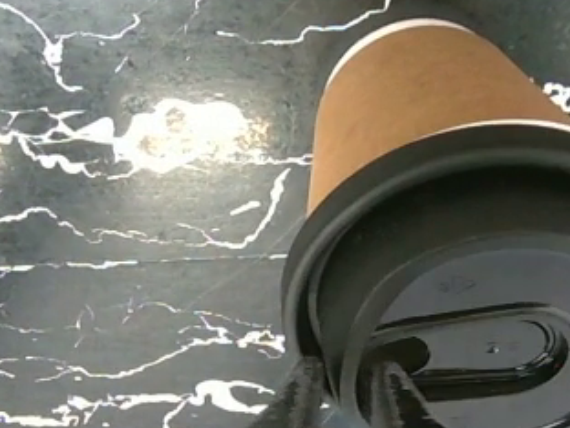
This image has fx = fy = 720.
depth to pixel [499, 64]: 18 centimetres
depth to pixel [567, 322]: 14 centimetres
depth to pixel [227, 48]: 22 centimetres
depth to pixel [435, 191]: 13 centimetres
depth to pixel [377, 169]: 14 centimetres
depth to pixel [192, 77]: 23 centimetres
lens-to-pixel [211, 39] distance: 22 centimetres
